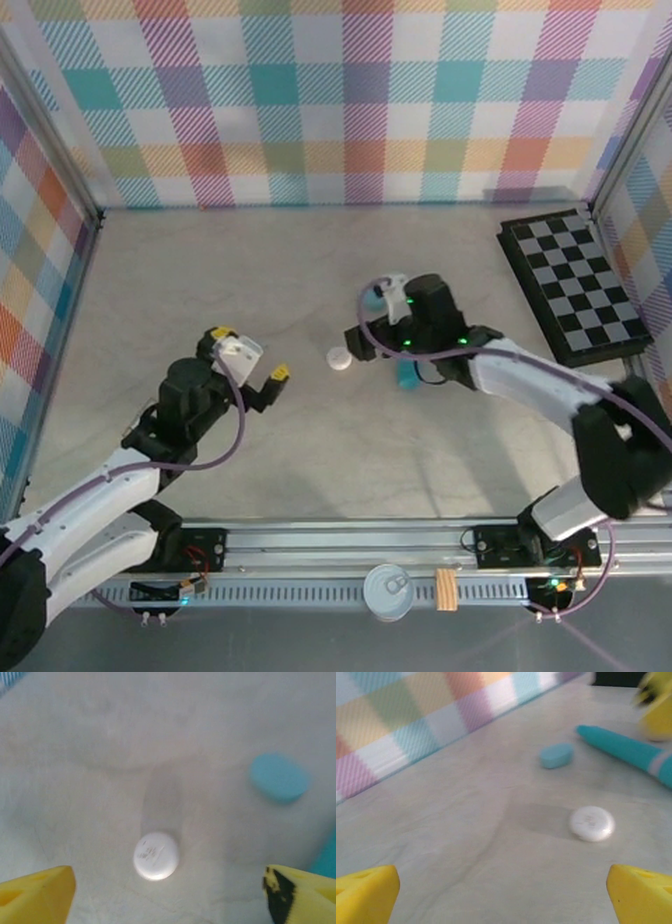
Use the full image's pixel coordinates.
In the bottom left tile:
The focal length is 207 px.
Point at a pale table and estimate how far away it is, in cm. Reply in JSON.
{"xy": [94, 746], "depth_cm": 33.4}
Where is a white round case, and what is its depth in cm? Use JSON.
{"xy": [156, 856], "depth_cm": 22.0}
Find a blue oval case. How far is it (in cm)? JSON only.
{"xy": [278, 777], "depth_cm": 21.1}
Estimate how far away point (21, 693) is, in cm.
47.1
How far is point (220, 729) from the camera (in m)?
0.28
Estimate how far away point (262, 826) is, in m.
0.22
